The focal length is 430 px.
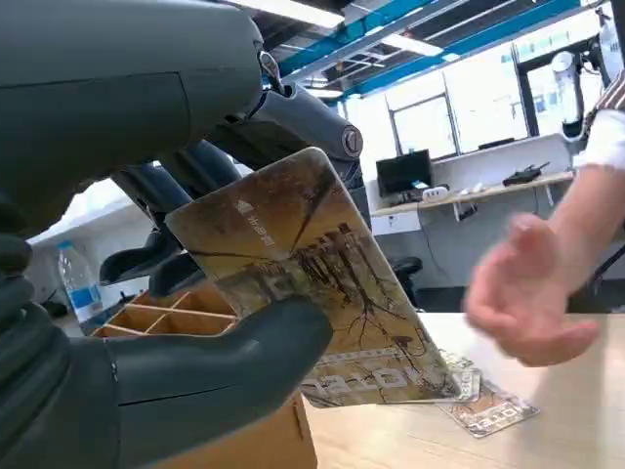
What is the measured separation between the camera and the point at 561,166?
2408mm

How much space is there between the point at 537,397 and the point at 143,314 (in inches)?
12.26

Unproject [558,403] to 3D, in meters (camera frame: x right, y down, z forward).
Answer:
(0.173, 0.119, 0.291)

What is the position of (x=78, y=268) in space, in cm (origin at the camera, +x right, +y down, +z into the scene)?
(-58.8, 8.5, 106.9)

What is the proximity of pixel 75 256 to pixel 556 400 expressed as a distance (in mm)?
1104

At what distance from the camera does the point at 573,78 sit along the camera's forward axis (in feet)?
5.526

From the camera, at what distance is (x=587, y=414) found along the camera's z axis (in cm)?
27.1

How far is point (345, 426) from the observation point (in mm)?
337

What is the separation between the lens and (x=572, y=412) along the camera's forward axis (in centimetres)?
27.7

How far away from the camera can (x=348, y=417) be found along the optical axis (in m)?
0.348

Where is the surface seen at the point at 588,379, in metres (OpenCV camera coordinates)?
(0.206, 0.108, 0.309)

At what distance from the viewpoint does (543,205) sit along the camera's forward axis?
7.727 ft

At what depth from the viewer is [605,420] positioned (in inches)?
10.28

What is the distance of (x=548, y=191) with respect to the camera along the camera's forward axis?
230.9 centimetres
